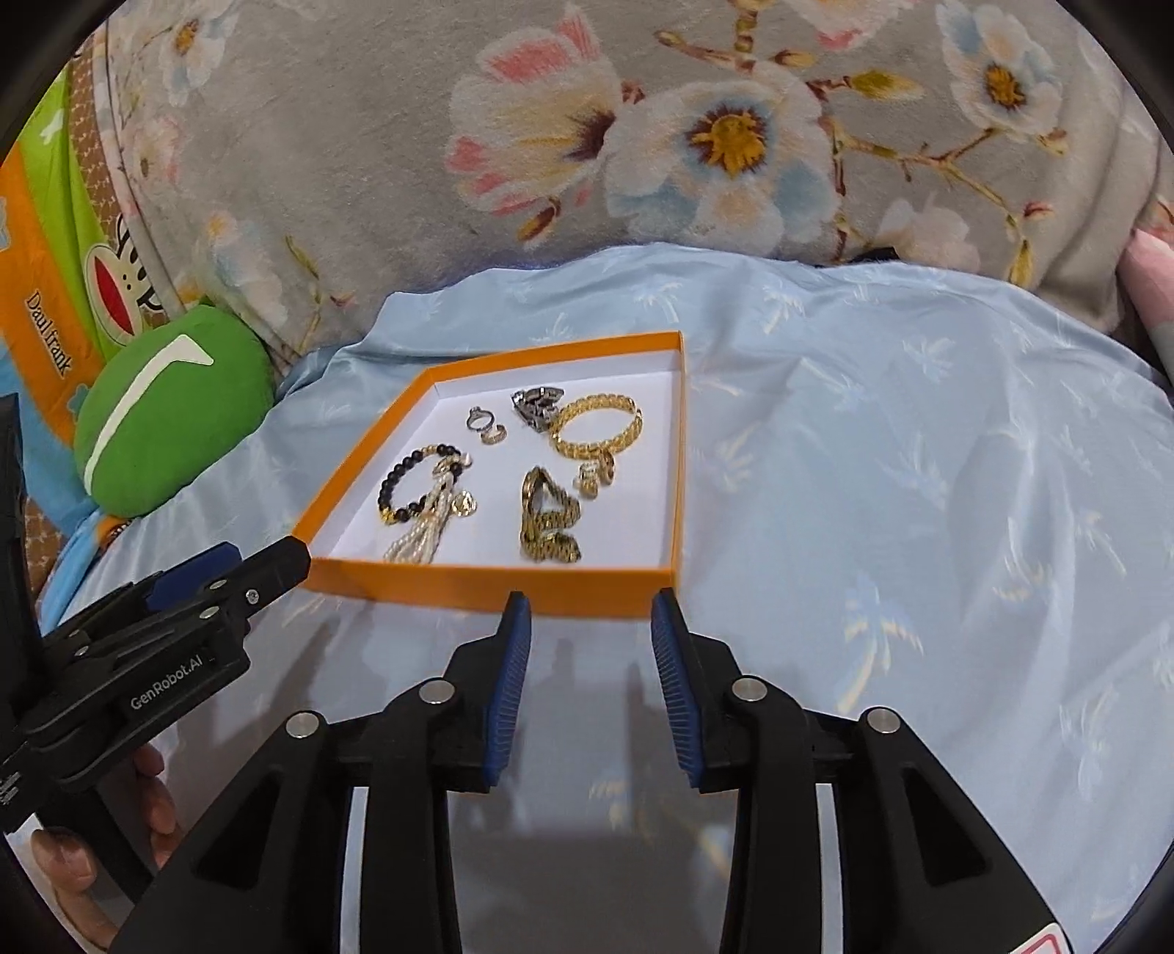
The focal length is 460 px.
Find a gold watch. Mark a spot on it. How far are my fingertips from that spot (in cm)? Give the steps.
Where the fingertips would meet: pixel (593, 619), depth ≈ 12.9 cm
Gold watch: pixel (547, 525), depth ≈ 21.3 cm
Ahead = object depth - fingertip depth = 21.3 - 12.9 = 8.4 cm
Right of the fingertips ≈ -2.1 cm
Down from the fingertips ≈ -2.2 cm
Total distance = √(ahead² + right² + down²) = √(8.4² + (-2.1)² + (-2.2)²) = 8.9 cm
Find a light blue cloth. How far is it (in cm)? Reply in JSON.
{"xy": [918, 478], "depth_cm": 18.8}
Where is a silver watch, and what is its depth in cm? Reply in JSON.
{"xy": [536, 404], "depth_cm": 27.9}
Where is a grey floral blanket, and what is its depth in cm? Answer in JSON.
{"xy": [514, 147], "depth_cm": 31.7}
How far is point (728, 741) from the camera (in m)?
0.07
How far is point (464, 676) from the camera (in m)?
0.09
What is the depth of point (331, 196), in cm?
34.8
